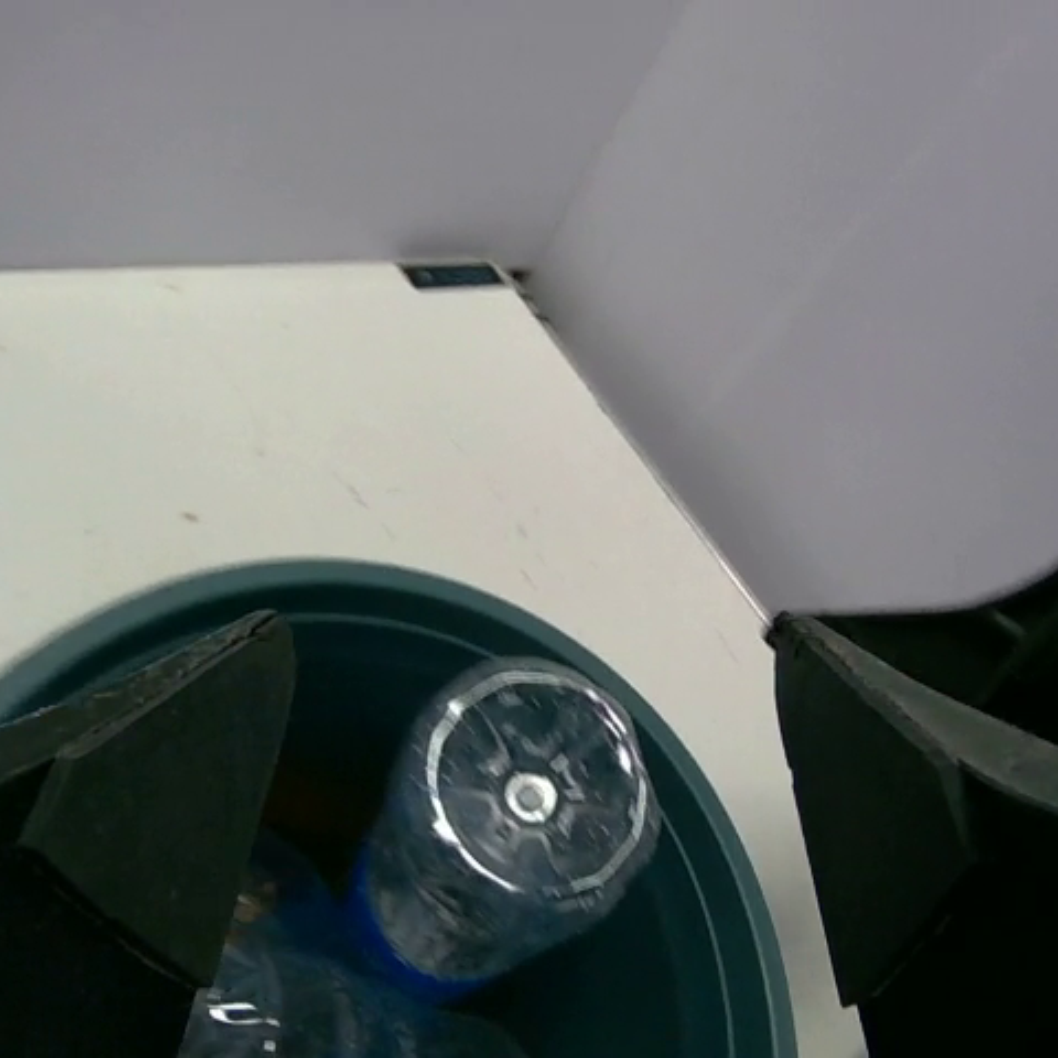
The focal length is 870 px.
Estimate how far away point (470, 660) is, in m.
0.280
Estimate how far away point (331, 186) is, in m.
0.666
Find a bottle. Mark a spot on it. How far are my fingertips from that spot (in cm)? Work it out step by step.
Where the fingertips would meet: at (529, 635), depth ≈ 14.9 cm
Bottle: at (516, 832), depth ≈ 19.5 cm
Forward = object depth − fingertip depth = 19.5 − 14.9 = 4.6 cm
Right of the fingertips ≈ -0.5 cm
Down from the fingertips ≈ 5.0 cm
Straight-line distance = √(forward² + right² + down²) = √(4.6² + (-0.5)² + 5.0²) = 6.8 cm
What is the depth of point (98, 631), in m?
0.211
